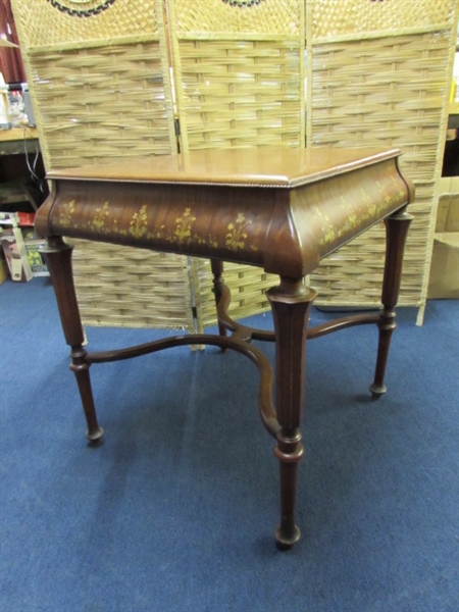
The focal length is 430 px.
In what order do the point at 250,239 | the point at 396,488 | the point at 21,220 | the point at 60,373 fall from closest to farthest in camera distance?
the point at 250,239
the point at 396,488
the point at 60,373
the point at 21,220

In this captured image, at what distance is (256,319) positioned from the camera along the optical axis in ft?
5.85

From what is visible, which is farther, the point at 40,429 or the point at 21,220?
the point at 21,220

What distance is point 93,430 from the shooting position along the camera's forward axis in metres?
1.12

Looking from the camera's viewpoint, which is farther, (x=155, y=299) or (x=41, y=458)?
(x=155, y=299)

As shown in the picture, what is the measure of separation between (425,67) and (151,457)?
1442mm

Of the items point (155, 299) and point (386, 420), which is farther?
point (155, 299)

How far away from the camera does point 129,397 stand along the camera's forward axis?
1317 millimetres

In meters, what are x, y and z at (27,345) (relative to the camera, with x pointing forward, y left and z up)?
(1.68, 0.80, -0.15)

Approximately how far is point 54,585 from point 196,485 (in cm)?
33

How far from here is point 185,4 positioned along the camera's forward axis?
1.22 metres

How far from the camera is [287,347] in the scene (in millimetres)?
640

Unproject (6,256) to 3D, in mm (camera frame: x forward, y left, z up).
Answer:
(2418, 1262, 280)

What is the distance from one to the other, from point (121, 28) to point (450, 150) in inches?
65.2

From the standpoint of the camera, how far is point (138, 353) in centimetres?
110

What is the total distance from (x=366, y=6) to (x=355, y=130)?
1.17ft

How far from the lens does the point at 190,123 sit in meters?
1.34

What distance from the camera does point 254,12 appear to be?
1309 millimetres

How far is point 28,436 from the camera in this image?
3.84ft

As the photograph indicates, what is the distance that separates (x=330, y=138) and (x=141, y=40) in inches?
27.1

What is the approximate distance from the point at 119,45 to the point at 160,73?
5.6 inches

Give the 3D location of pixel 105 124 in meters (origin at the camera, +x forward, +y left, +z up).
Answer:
(1.37, 0.40, 0.58)

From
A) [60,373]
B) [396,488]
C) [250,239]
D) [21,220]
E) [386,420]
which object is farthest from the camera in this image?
[21,220]
